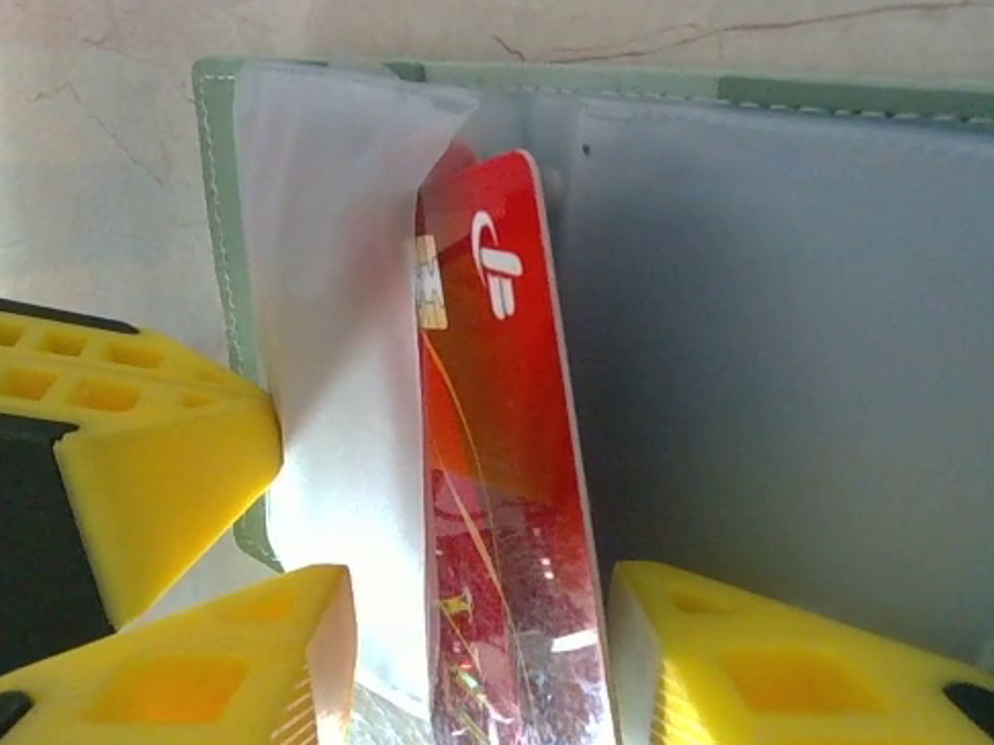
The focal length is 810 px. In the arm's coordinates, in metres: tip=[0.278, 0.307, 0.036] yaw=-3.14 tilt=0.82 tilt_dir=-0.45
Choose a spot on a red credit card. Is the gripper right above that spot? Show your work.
Red credit card: at (520, 668)
Where the gripper would land: (505, 591)
Error right in the picture ≈ 0.002 m
Error up in the picture ≈ -0.010 m
Picture right, in the arm's axes = (cos(yaw), sin(yaw)) = (cos(-3.14), sin(-3.14)) = (-1.000, -0.002)
Picture up, in the arm's axes = (-sin(yaw), cos(yaw)) = (0.002, -1.000)
Move = error right × picture right + error up × picture up = 0.002 × (-1.000, -0.002) + (-0.010) × (0.002, -1.000) = (-0.002, 0.010) m
Target = tip + move = (0.278, 0.307) + (-0.002, 0.010) = (0.276, 0.317) m
Distance to move = √((-0.002)² + 0.010²) = 0.010 m
Lined up (within 0.02 m)? 0.010 < 0.02, so yes
